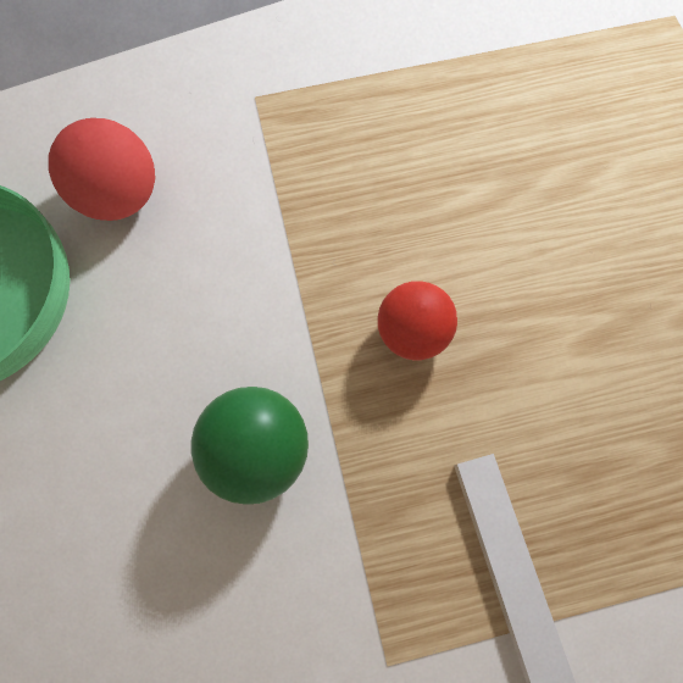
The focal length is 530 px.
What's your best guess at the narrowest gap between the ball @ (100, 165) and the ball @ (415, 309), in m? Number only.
0.15
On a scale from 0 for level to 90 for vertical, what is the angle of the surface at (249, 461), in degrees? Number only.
24
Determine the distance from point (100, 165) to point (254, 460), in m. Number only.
0.18
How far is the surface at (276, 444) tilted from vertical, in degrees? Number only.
55
